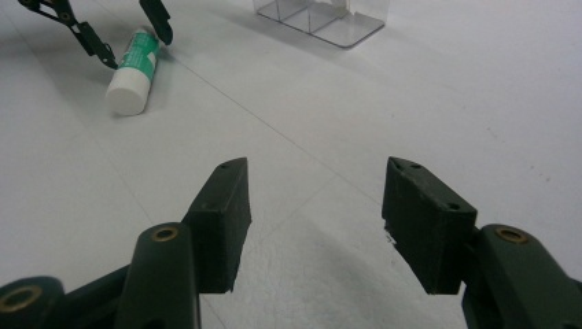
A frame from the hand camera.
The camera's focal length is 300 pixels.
(1) hey which is further back, the glue stick at (132,70) or the spot at pixel (416,224)
Solution: glue stick at (132,70)
(2) How far from the camera would you say the spot at pixel (365,85) is (m)? Roughly is fine.
Solution: 0.22
(3) Find the depth of the spot at pixel (110,56). Answer in m. Roughly is fine.
Solution: 0.23
